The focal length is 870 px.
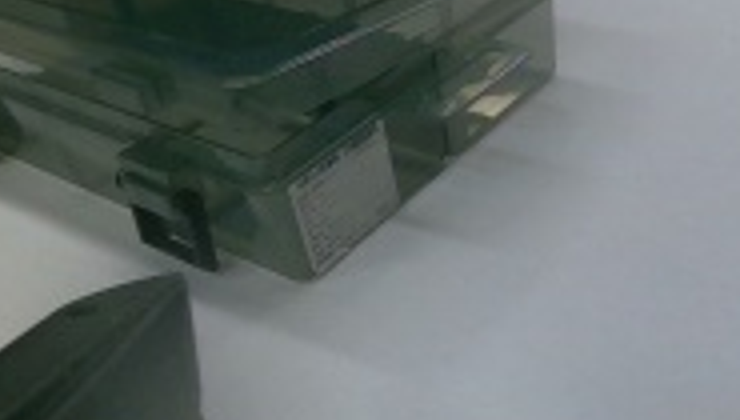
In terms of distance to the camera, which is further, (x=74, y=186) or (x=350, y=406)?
(x=74, y=186)

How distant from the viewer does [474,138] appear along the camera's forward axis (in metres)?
0.273

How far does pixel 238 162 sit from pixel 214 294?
42mm

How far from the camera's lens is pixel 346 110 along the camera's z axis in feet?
0.746

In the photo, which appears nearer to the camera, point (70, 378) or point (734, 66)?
point (70, 378)

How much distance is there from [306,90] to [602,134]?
3.94 inches

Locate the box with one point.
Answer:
(218, 26)

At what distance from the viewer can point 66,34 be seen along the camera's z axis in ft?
0.786

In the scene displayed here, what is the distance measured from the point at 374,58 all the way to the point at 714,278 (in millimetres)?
103

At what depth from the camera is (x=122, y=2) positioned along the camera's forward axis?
341mm

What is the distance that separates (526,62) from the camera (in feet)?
0.923

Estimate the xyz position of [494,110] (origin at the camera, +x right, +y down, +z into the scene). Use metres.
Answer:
(0.040, -0.032, 0.277)

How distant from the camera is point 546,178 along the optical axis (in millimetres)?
253

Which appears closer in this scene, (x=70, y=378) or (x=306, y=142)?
(x=70, y=378)

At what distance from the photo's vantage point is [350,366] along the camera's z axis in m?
0.208

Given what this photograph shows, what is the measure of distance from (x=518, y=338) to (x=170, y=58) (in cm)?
10.4

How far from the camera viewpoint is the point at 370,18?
0.229m

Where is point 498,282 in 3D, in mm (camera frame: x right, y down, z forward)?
(33, 18, 221)
